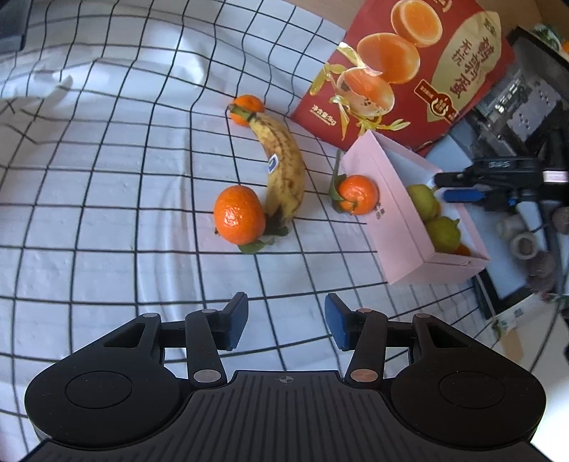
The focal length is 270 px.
> How wide do my fingers need to spread to hold the large mandarin? Report lengths in mm. Reply in plain English.
I'd say 37 millimetres.
> Please compute the straight-line distance between the tall red printed carton @ (409,64) and the pink box @ (398,220). Report lengths in mm. Reply in plain English.
Just about 219 millimetres.
> Which has more distance from the camera: the large mandarin or the spotted banana? Reply in plain English.
The spotted banana lies farther out.
